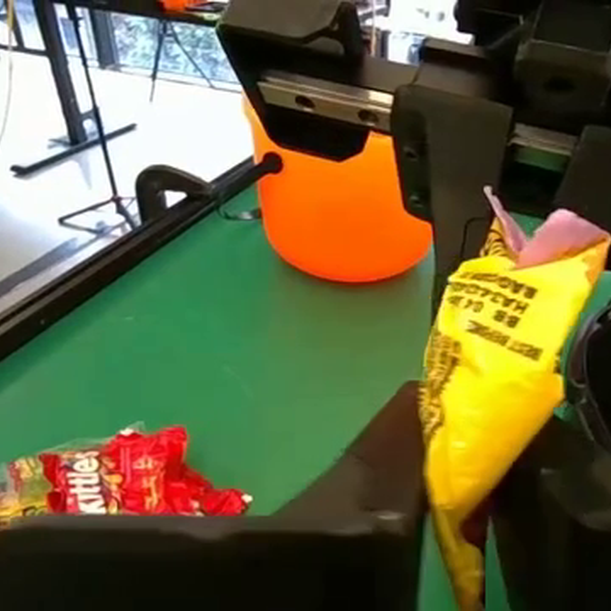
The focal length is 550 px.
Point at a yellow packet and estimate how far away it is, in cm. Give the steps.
Location: (518, 291)
Endpoints: (424, 381), (546, 419)
Size in the image = sqrt((546 - 424)^2 + (419 - 381)^2) = 128 px
Actual size: about 1.8 cm
Depth = focal length * actual size / size in the image = 550 * 1.8 / 128 = 7.7 cm
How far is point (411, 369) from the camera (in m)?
0.379
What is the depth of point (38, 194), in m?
2.226
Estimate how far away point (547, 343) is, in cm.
7.3
